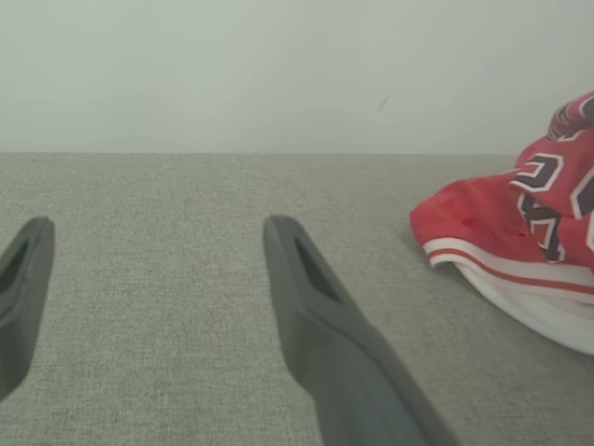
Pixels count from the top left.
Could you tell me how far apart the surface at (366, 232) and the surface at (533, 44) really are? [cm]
About 43.0 cm.
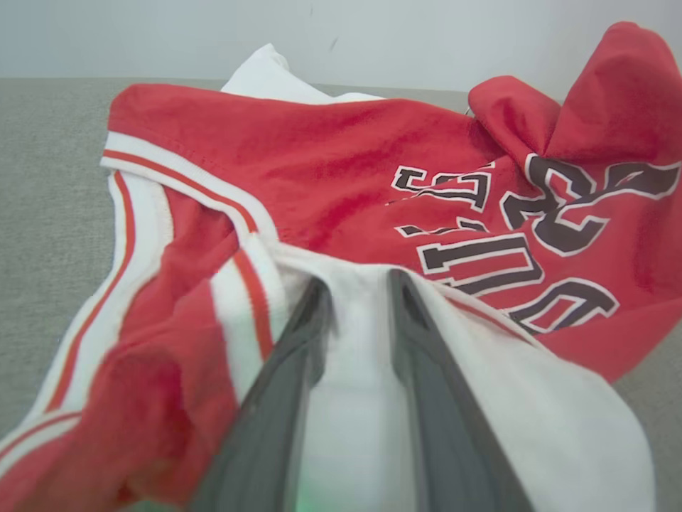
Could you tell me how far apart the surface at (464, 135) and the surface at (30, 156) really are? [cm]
About 25.7 cm.
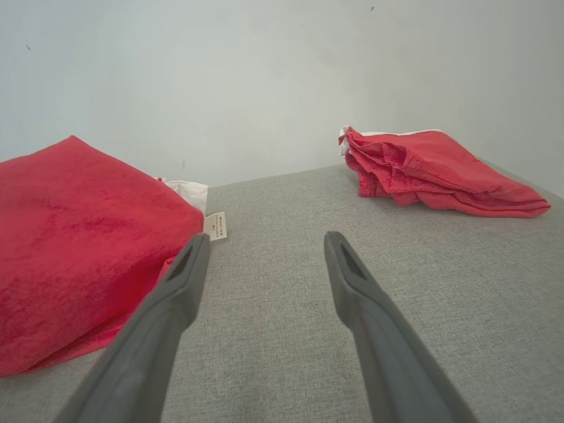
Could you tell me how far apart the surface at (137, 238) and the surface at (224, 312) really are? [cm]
About 8.4 cm.
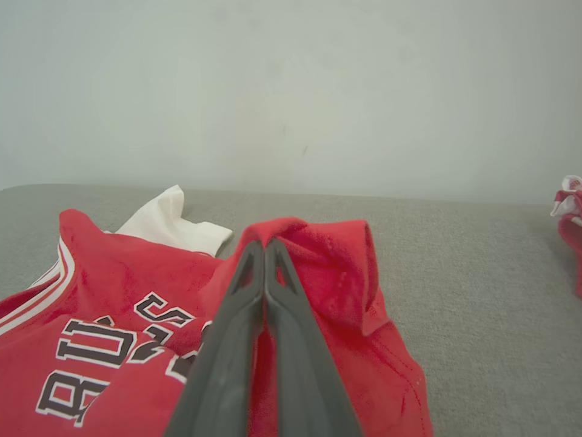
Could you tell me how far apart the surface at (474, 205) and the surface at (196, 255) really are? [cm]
About 32.2 cm.
